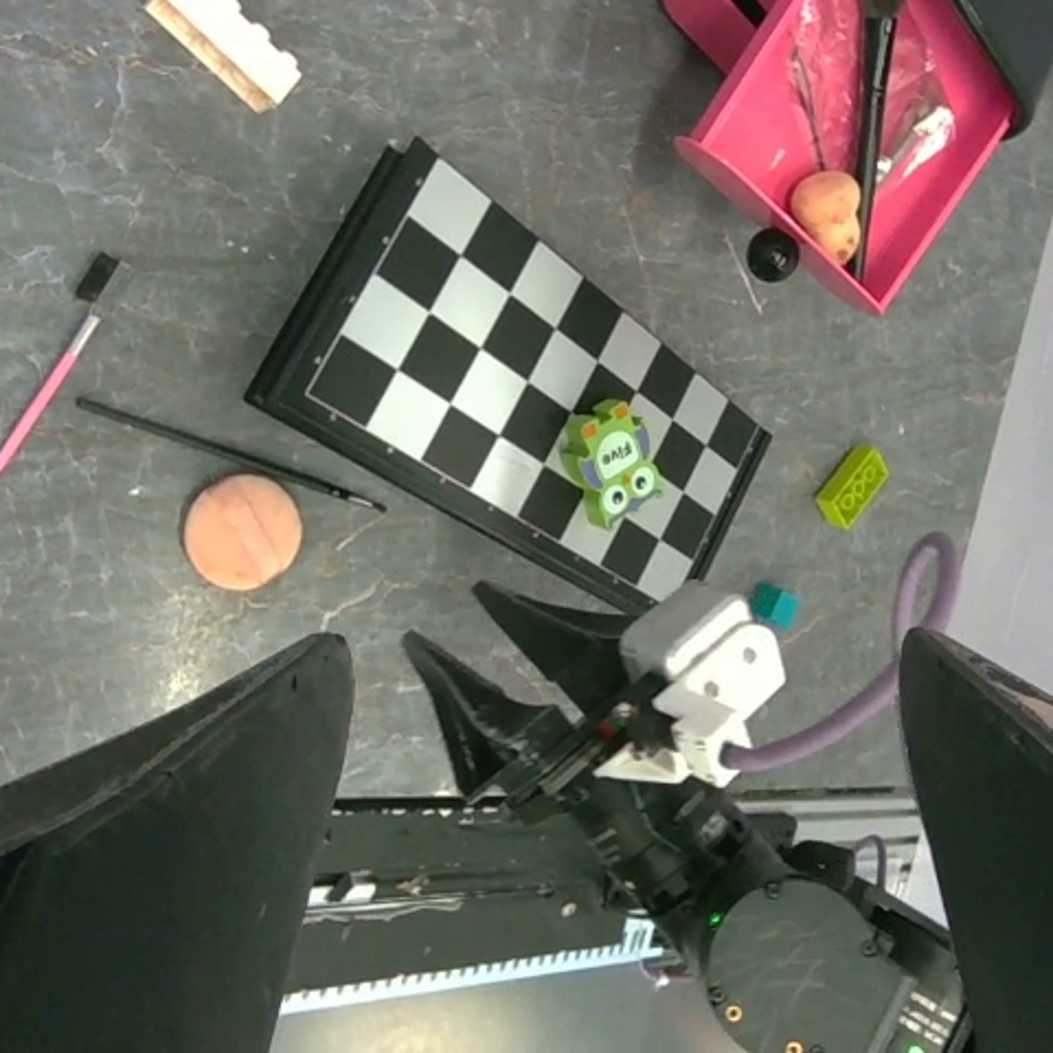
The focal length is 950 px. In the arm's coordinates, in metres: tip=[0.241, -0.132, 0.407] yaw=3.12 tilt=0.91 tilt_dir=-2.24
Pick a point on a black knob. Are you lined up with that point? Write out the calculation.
Black knob: at (771, 246)
Where the gripper would land if lowered straight down: (122, 443)
Gap right in the image ≈ 0.317 m
Gap up in the image ≈ 0.099 m
Image right, in the arm's axes = (cos(yaw), sin(yaw)) = (cos(3.12), sin(3.12)) = (-1.000, 0.022)
Image up, in the arm's axes = (-sin(yaw), cos(yaw)) = (-0.022, -1.000)
Move = gap right · image right + gap up · image up = 0.317 · (-1.000, 0.022) + 0.099 · (-0.022, -1.000) = (-0.319, -0.092) m
New position = tip + move = (0.241, -0.132) + (-0.319, -0.092) = (-0.078, -0.224) m
Distance to move = √((-0.319)² + (-0.092)²) = 0.332 m
Lined up (within 0.02 m)? 0.332 ≥ 0.02, so no
